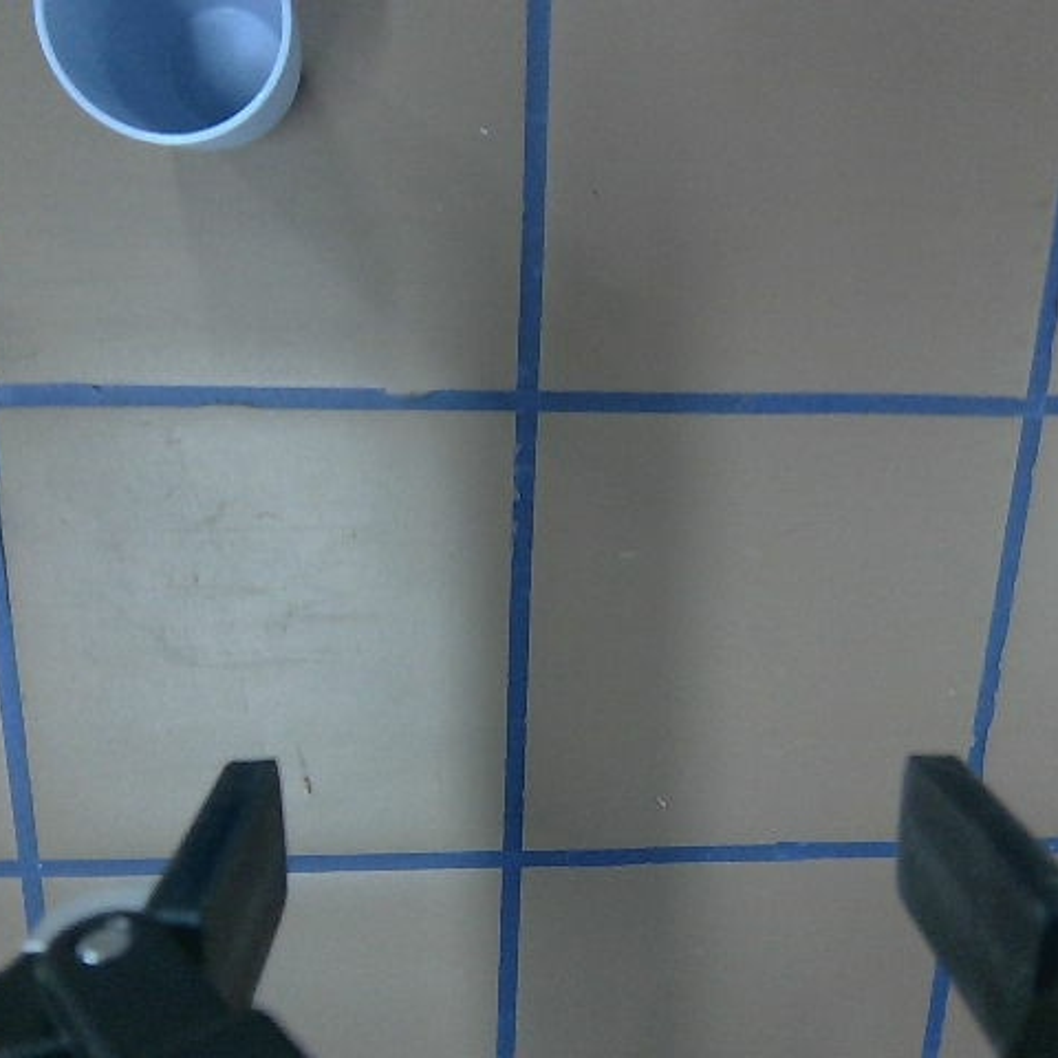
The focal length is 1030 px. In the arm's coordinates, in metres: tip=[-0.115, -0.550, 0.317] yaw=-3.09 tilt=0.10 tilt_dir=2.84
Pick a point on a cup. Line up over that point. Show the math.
Cup: pixel (197, 76)
Going straight down, the gripper lands at: (491, 445)
Error right in the image ≈ -0.117 m
Error up in the image ≈ 0.155 m
Image right, in the arm's axes = (cos(yaw), sin(yaw)) = (cos(-3.09), sin(-3.09)) = (-0.999, -0.052)
Image up, in the arm's axes = (-sin(yaw), cos(yaw)) = (0.052, -0.999)
Move = error right · image right + error up · image up = -0.117 · (-0.999, -0.052) + 0.155 · (0.052, -0.999) = (0.125, -0.149) m
Target = tip + move = (-0.115, -0.550) + (0.125, -0.149) = (0.010, -0.699) m
Length of the move = √(0.125² + (-0.149)²) = 0.194 m
Lined up before the move (within 0.02 m)? 0.194 ≥ 0.02, so no
